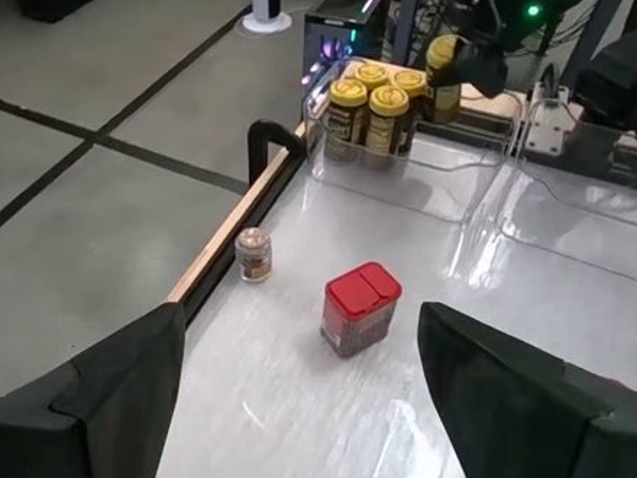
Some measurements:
Question: How much distance lies between the point at (41, 58) and the small cork-topped jar at (254, 252), point to point? In millimeters, please.
Answer: 2804 mm

Question: Depth estimate for the red tin at (359, 306), please. In millimeters, please.
Answer: 441 mm

Question: Checking: how far is the small cork-topped jar at (254, 252) from my camera right now? In millimeters, please.
Answer: 517 mm

Question: Depth comparison between the point at (351, 131) and the point at (413, 422): which is farther?
Answer: the point at (351, 131)

Question: Tell me how far into the scene the point at (41, 58) sits, measured from the camera. In millimeters, please.
Answer: 2584 mm

